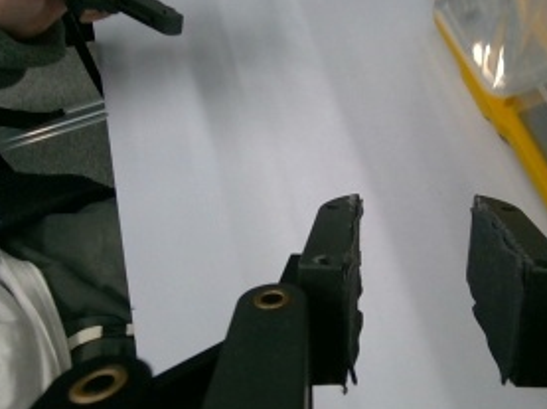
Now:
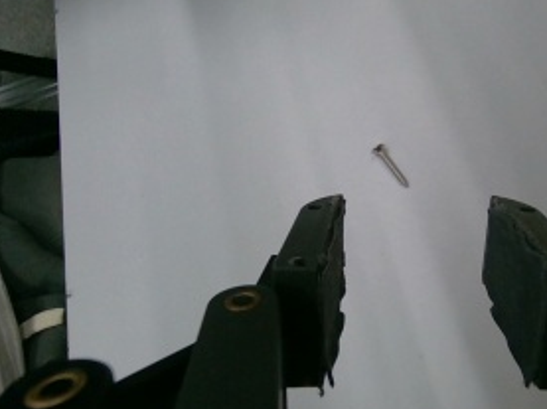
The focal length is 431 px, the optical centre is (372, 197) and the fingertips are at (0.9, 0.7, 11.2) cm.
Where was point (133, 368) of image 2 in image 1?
[168, 364]
